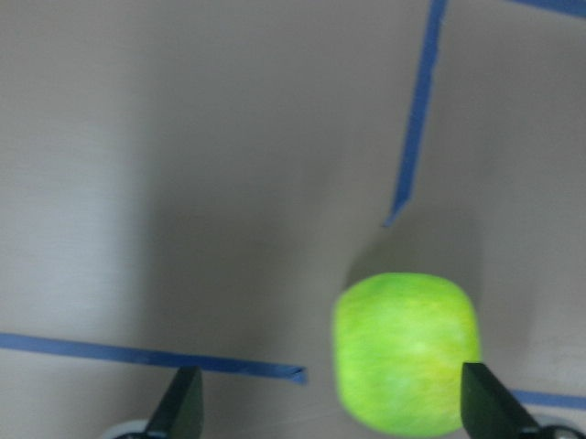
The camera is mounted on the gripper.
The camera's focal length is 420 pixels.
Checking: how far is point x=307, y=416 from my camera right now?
28.0cm

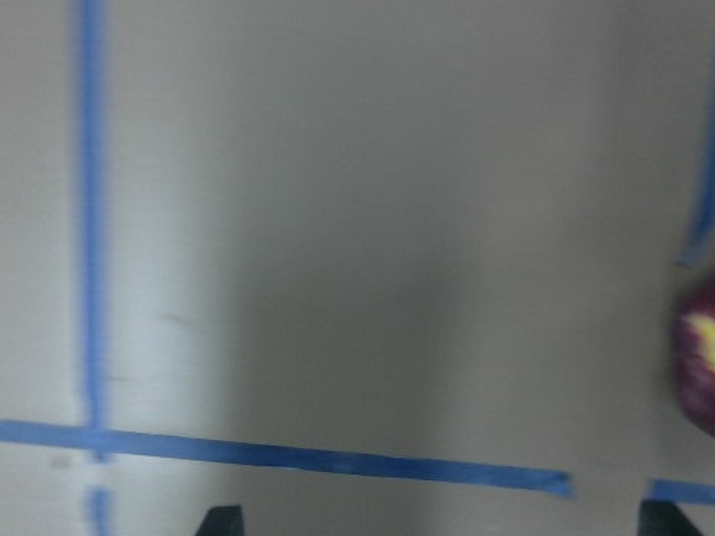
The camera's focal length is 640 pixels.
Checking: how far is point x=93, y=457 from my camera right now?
31.1cm

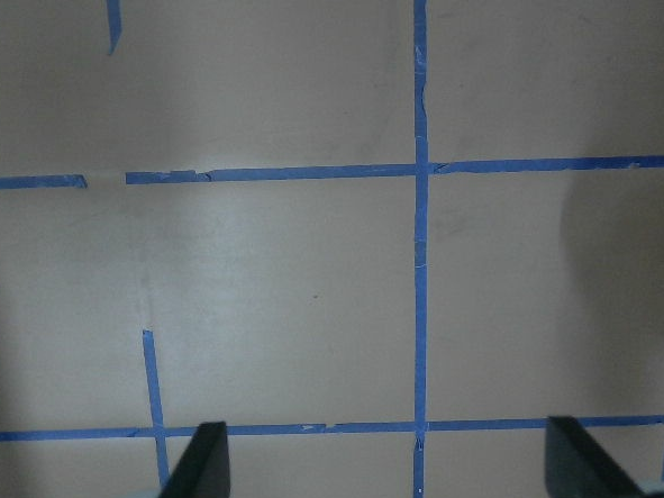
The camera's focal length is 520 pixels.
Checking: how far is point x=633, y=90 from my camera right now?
41.1cm

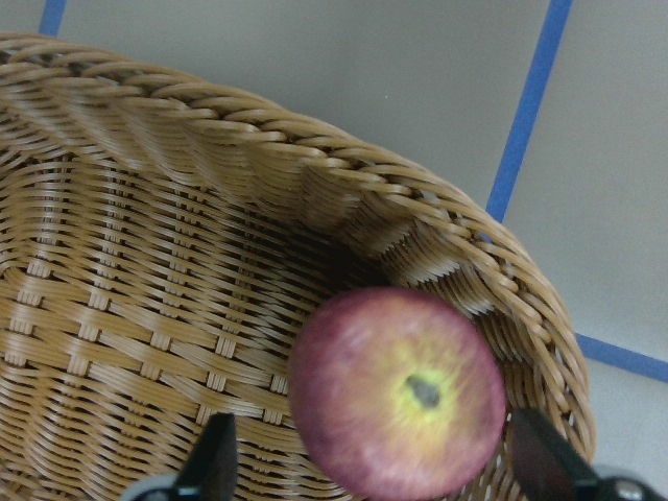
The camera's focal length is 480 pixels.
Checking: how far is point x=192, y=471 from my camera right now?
11.5cm

